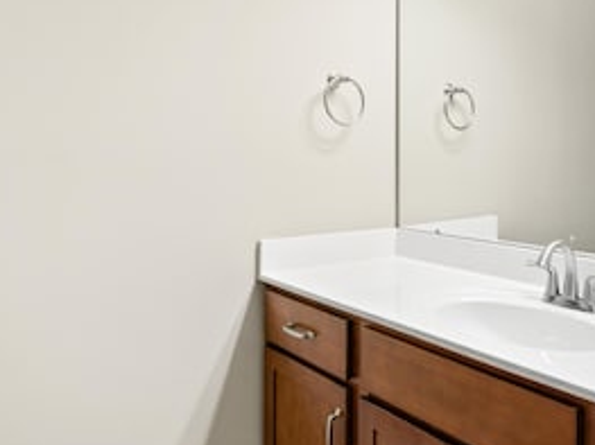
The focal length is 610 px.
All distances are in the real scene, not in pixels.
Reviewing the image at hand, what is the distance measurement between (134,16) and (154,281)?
688 millimetres

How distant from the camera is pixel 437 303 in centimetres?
148

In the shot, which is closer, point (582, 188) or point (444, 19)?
point (582, 188)

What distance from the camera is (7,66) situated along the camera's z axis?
1.42 m

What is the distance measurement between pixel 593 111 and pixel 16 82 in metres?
1.43

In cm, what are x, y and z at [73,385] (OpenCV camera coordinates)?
(-54, 39, 157)

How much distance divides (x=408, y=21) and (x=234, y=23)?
65cm

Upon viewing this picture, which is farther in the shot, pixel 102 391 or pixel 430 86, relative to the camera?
pixel 430 86

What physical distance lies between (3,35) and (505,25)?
1.36m

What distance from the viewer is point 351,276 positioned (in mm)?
1789

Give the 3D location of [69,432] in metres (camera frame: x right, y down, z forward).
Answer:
(-0.54, 0.50, 1.58)

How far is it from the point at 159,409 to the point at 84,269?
17.1 inches

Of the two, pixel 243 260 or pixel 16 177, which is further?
pixel 243 260

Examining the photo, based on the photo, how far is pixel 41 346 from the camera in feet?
5.01

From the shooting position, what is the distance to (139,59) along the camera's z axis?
5.18 ft

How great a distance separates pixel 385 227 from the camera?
6.82ft

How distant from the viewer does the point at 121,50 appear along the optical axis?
5.09 feet

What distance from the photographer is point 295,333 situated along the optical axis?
5.54ft

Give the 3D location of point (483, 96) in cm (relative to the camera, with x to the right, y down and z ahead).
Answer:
(59, -40, 184)

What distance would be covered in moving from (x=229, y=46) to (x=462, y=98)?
0.75 metres

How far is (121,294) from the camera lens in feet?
5.31
